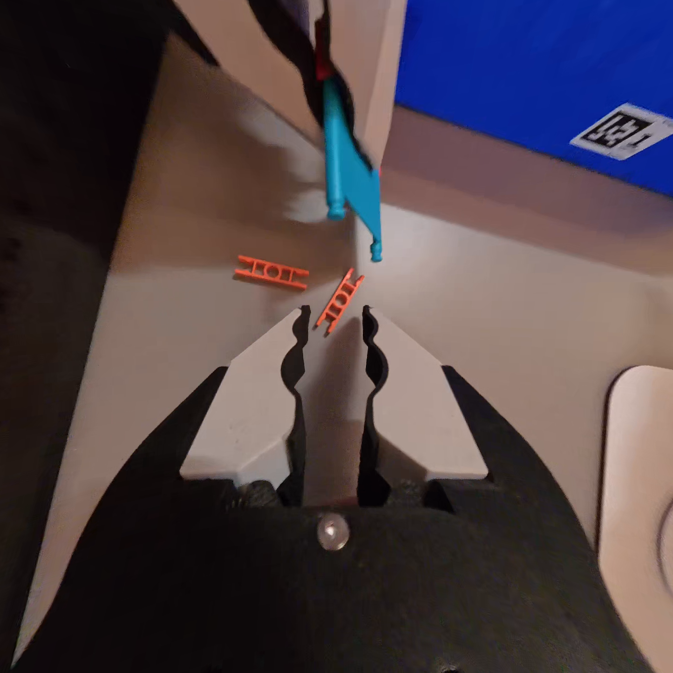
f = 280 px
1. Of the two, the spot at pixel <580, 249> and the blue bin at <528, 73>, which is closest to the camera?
the blue bin at <528, 73>
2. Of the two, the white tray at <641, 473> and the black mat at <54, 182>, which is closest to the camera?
the black mat
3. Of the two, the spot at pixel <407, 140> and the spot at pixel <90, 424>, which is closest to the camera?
the spot at pixel <90, 424>
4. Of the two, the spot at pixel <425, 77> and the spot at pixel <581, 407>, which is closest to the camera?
the spot at pixel <425, 77>
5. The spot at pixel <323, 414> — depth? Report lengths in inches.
about 6.2 inches
